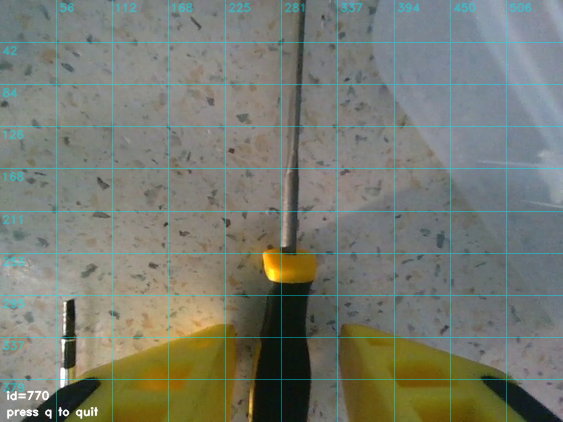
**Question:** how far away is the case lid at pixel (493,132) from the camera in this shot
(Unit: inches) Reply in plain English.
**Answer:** Depth: 4.0 in.

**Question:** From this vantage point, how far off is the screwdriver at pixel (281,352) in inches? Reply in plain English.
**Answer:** 3.2 in from the camera.

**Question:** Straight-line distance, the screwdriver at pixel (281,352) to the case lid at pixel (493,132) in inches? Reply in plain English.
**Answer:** Around 3.4 in, point to point.

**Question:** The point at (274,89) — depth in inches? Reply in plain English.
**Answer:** Maybe 3.4 in.

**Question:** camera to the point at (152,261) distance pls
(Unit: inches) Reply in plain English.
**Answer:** Maybe 3.4 in.

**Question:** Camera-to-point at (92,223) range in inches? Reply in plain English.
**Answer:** Maybe 3.2 in.

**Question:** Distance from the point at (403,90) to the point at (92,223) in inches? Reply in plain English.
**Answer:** roughly 3.4 in

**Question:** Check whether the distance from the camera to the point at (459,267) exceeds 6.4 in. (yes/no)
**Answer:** No

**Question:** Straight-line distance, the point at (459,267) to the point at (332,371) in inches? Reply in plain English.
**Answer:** It's about 2.0 in.

